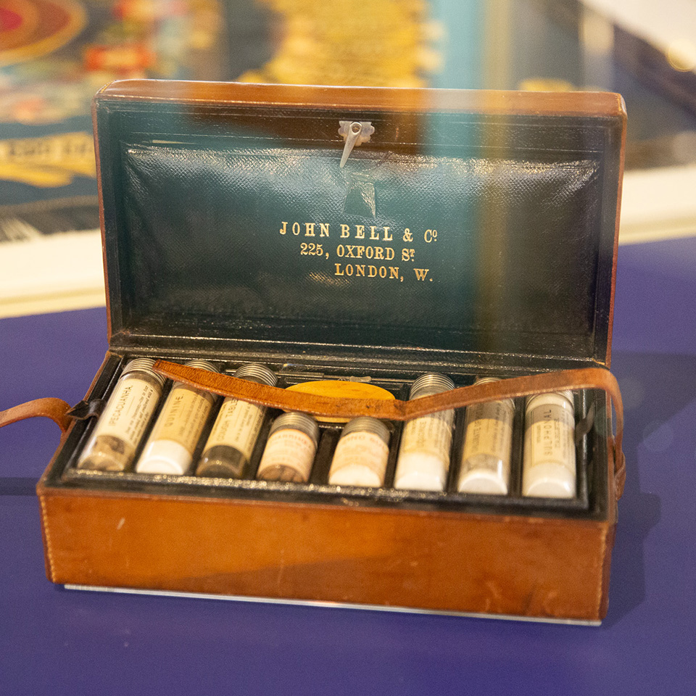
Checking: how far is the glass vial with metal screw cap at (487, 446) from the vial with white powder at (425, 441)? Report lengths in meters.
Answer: 0.020 meters
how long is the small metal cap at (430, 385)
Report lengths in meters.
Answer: 0.016 meters
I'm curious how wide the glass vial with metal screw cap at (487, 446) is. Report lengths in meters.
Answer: 0.015 meters
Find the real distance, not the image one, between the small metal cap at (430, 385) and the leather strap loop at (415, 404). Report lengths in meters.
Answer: 0.030 meters
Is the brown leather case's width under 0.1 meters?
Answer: no
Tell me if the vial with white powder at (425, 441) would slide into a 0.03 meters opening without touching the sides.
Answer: yes
